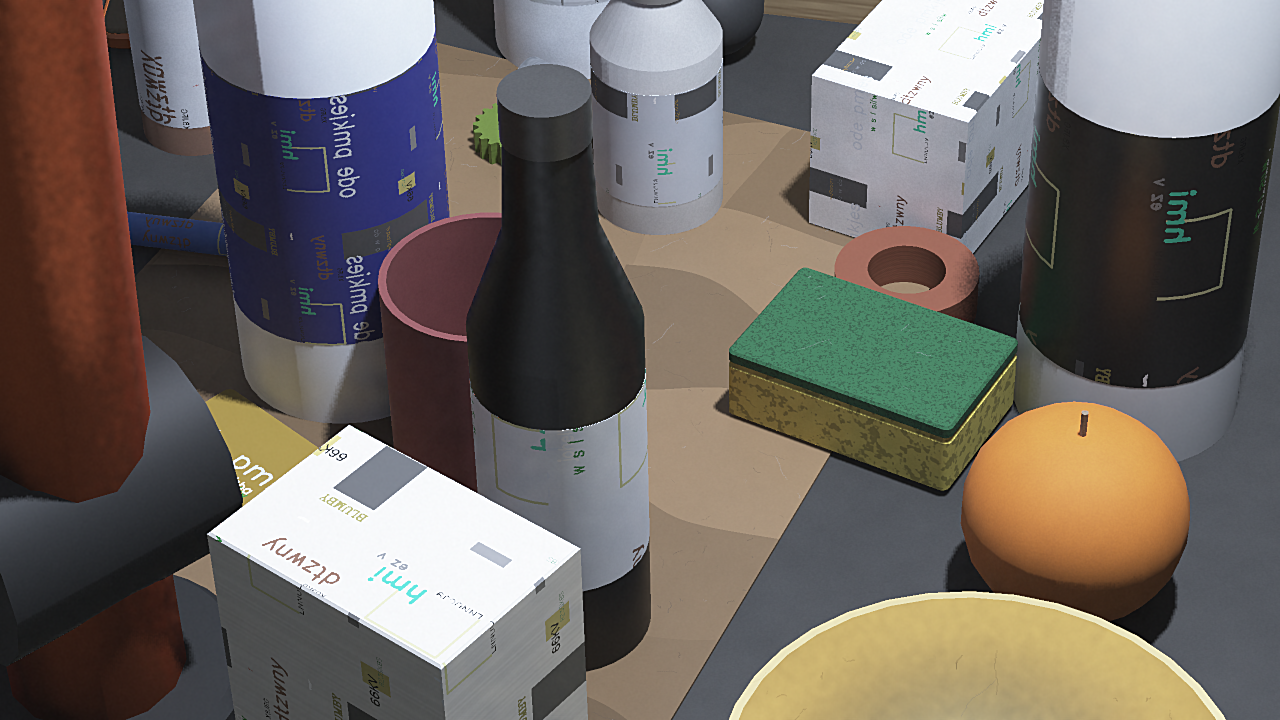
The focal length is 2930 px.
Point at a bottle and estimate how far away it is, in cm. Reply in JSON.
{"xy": [563, 360], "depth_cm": 96.1}
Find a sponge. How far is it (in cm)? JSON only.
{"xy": [872, 377], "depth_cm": 112.2}
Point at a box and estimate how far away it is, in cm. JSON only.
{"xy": [926, 118], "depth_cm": 118.7}
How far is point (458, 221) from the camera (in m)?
1.120
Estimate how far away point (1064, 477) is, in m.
1.021
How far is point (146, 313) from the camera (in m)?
1.215
